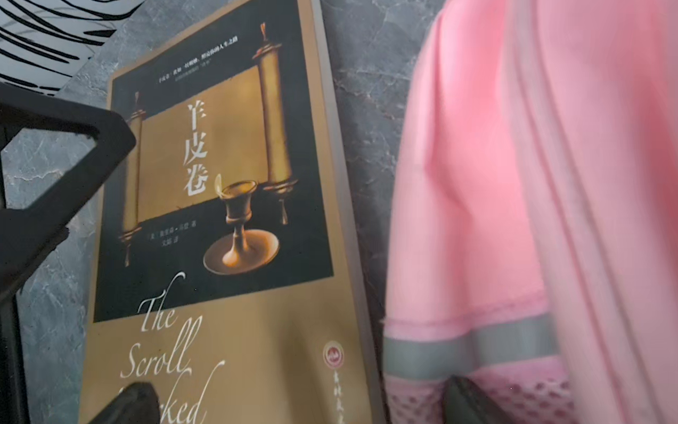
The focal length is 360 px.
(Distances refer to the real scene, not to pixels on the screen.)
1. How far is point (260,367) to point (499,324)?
Approximately 3.3 inches.
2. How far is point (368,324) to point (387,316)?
Approximately 0.9 inches.
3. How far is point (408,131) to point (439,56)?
Approximately 1.0 inches.
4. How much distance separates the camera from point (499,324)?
Roughly 4.1 inches.
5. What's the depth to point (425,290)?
Around 4.1 inches.
